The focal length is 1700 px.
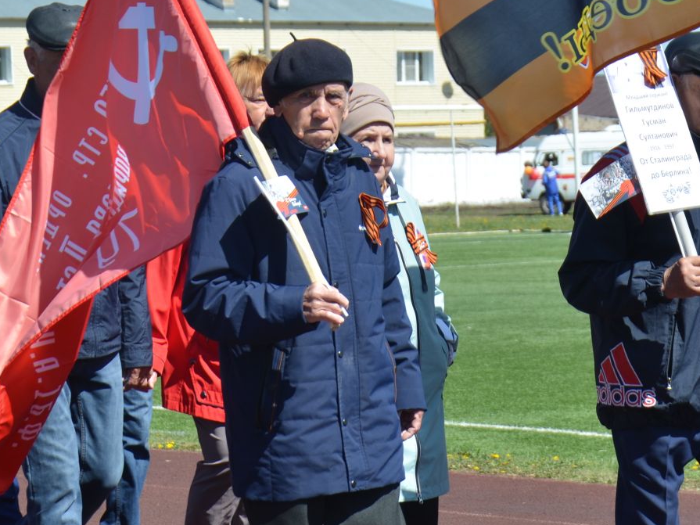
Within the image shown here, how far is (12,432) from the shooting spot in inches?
236

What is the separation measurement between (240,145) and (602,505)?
475 centimetres

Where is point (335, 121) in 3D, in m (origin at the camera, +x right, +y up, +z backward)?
(-0.05, 0.45, -5.48)

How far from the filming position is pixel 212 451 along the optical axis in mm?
7002

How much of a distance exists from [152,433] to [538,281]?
580 inches

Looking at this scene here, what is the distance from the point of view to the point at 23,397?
598 centimetres

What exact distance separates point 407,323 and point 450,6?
1048 mm

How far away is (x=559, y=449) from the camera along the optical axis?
11547 millimetres

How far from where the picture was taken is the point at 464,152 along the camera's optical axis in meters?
66.7

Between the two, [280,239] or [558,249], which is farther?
[558,249]

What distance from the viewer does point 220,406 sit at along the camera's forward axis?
7.07m

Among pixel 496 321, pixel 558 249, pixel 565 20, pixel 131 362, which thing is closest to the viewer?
pixel 565 20

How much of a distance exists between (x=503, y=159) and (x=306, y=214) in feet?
216

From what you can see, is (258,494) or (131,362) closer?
(258,494)

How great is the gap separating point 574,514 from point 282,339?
180 inches

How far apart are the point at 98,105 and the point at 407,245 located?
1.20 m

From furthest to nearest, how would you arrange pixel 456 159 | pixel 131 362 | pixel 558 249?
pixel 456 159, pixel 558 249, pixel 131 362

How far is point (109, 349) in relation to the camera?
6789 mm

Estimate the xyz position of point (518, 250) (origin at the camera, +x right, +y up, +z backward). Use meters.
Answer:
(3.52, 0.24, -35.45)

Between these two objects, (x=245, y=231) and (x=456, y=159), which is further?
(x=456, y=159)

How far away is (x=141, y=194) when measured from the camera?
231 inches

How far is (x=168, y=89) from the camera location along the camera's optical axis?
229 inches

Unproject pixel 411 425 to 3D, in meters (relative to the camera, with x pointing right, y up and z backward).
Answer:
(0.21, -0.55, -5.73)
